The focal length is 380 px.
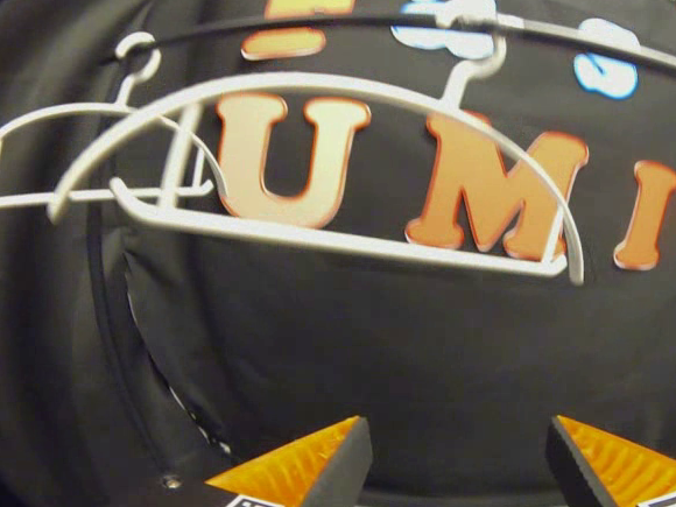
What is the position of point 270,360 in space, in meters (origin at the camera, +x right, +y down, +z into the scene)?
(-0.177, 0.288, 0.873)

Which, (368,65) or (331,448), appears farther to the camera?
(368,65)

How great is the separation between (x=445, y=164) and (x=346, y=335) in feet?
1.53

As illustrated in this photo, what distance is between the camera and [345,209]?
74.0 cm

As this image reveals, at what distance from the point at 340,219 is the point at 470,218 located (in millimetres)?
262

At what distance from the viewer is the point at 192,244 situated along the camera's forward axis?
0.82 meters

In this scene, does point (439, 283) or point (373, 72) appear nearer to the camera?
point (373, 72)

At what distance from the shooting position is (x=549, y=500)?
86.3 centimetres

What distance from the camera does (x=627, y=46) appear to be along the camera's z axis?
0.15 metres

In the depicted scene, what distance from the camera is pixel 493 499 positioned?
914mm

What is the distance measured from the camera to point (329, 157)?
0.71 m

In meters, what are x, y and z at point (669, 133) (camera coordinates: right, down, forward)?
(0.754, -0.341, 0.576)

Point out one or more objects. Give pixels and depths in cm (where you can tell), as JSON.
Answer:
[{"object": "rail", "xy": [650, 63], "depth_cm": 14.9}, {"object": "wall", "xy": [441, 360], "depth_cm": 79.9}, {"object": "white hangers", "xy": [324, 174]}]

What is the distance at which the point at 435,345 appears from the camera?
0.79 meters

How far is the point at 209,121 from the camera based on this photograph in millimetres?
701

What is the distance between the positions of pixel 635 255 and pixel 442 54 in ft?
2.28

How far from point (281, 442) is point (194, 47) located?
44.86 inches

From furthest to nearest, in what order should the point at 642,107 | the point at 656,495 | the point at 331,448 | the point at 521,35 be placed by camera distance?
the point at 642,107
the point at 521,35
the point at 331,448
the point at 656,495
